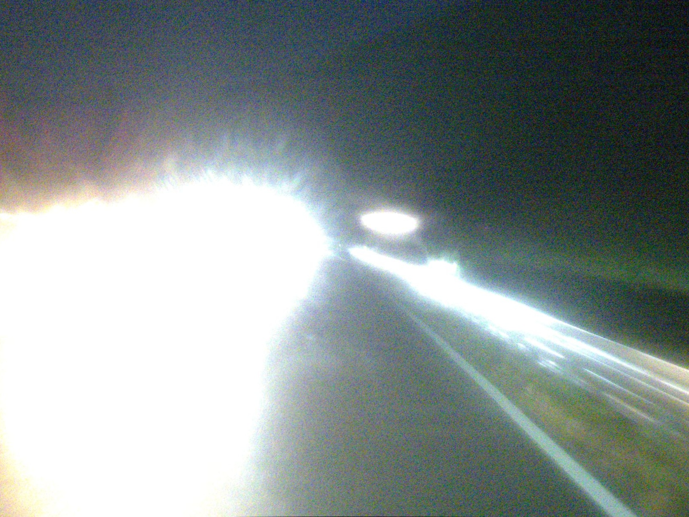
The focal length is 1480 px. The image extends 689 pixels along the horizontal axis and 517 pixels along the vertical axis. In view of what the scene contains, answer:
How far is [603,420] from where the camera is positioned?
11636mm

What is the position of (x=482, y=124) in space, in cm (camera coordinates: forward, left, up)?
(7798, -729, 704)

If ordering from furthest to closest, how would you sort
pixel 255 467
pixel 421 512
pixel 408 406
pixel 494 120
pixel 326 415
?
pixel 494 120 > pixel 408 406 > pixel 326 415 > pixel 255 467 > pixel 421 512

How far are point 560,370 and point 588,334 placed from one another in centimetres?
568

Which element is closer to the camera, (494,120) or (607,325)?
(607,325)

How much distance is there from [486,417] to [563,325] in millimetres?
11166

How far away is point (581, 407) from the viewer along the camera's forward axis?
12.4 m

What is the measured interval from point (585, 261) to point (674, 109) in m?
3.77

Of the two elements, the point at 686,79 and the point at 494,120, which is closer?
the point at 686,79

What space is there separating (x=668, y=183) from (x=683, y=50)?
297 cm

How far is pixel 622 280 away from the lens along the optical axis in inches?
992

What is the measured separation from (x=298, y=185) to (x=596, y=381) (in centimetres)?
6540

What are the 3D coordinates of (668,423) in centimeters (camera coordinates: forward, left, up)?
(970, -213, -108)

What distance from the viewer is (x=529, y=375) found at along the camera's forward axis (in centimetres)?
1521

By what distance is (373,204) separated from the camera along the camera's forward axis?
78.8 m

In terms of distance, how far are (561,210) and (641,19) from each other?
17.6ft

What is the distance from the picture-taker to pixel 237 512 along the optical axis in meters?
8.24

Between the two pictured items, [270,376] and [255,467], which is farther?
[270,376]

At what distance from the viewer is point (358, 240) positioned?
78.9m

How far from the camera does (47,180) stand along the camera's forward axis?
36.0 meters

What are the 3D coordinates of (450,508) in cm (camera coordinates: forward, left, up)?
(844, -60, -142)

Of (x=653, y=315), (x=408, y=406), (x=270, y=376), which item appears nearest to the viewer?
(x=408, y=406)

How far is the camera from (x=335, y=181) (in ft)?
258
